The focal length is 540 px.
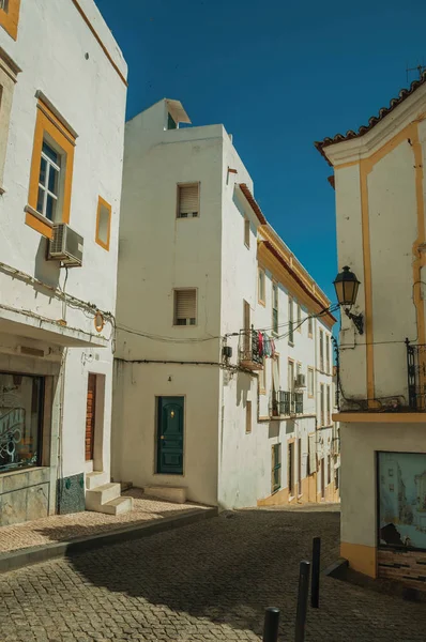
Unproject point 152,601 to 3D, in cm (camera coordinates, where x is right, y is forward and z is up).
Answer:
(-70, 624, -327)

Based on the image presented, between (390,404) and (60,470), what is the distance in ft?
19.4

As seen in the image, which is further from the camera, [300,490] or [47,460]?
[300,490]

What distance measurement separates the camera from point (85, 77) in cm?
1036

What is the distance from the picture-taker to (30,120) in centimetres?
838

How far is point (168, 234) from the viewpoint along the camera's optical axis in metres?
15.6

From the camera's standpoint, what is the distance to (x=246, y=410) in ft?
56.5

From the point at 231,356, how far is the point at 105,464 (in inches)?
209

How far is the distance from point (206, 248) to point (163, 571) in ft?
31.2

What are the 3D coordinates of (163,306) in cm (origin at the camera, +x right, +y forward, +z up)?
(-141, 1522, 41)

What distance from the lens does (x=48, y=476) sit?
9.50 m

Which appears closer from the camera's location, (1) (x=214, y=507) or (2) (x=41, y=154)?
(2) (x=41, y=154)

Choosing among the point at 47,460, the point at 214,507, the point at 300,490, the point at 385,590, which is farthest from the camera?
the point at 300,490

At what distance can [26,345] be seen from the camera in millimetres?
8758

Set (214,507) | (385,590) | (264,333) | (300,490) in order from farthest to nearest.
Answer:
1. (300,490)
2. (264,333)
3. (214,507)
4. (385,590)

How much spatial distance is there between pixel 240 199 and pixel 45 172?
30.2ft

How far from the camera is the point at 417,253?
8.64 m

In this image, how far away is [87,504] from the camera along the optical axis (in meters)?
10.6

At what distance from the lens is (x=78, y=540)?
8.14 metres

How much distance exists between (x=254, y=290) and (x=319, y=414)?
11.9m

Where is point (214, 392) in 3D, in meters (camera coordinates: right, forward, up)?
(0.04, 14.31, -1.90)

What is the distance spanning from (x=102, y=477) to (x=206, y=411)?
3827mm

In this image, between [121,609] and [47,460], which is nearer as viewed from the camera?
[121,609]
